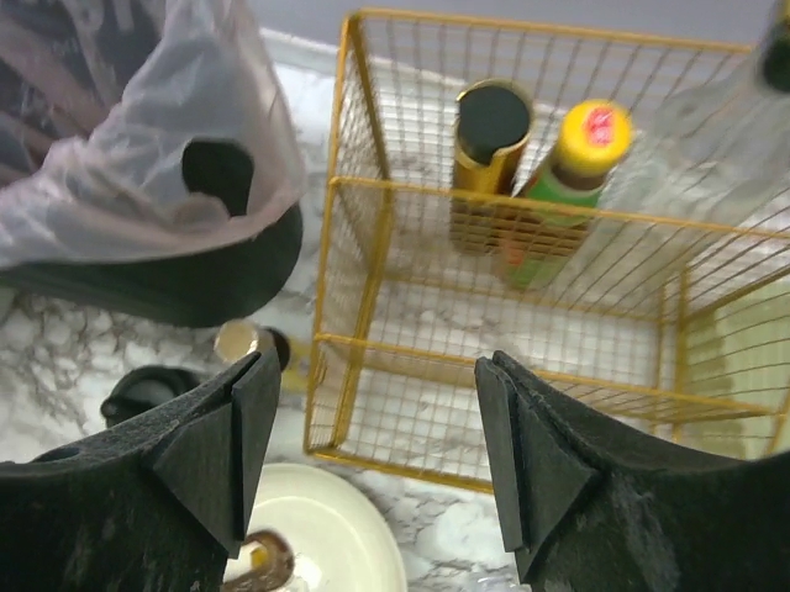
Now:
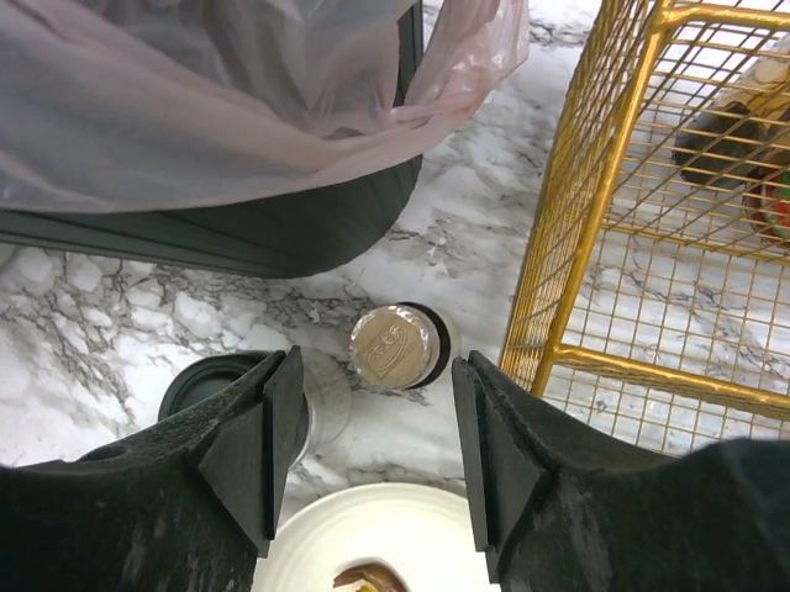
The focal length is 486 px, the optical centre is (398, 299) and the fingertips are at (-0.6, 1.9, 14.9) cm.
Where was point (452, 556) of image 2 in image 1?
[330, 525]
